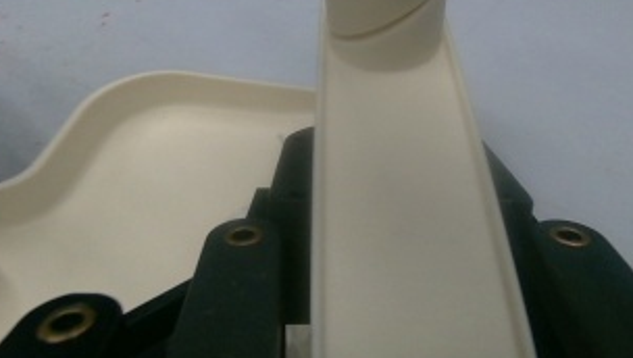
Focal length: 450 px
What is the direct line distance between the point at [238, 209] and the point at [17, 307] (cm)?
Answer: 7.4
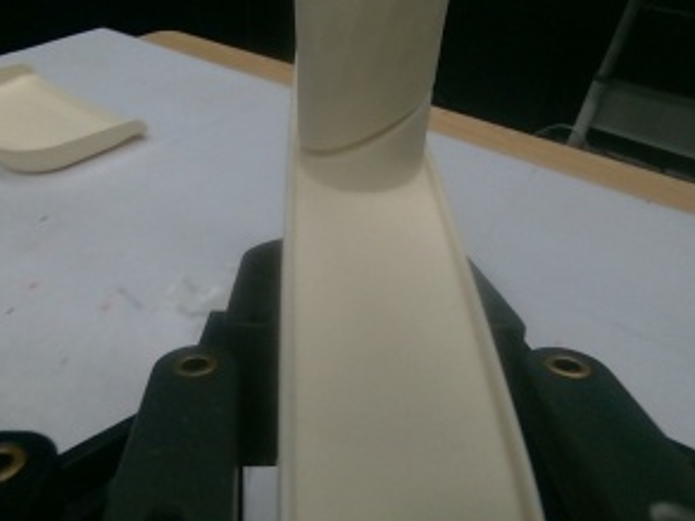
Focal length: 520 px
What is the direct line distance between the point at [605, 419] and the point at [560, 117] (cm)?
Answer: 177.7
